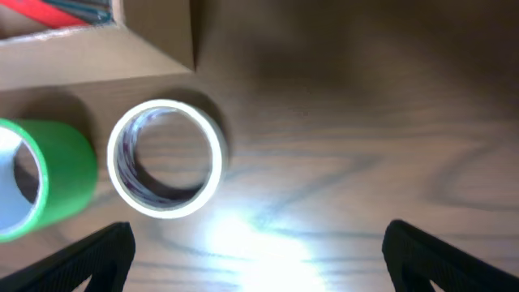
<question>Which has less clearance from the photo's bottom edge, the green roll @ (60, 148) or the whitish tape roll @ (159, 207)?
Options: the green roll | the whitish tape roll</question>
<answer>the whitish tape roll</answer>
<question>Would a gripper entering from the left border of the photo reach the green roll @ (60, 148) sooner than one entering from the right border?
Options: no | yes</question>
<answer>yes</answer>
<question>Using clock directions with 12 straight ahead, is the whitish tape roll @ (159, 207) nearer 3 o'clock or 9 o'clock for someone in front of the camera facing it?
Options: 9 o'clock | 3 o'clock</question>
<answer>3 o'clock</answer>
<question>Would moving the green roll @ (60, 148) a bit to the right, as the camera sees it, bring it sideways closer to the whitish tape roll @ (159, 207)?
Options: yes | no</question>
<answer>yes</answer>
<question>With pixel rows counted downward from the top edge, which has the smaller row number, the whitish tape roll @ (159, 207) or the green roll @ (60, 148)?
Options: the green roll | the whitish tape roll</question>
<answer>the green roll</answer>
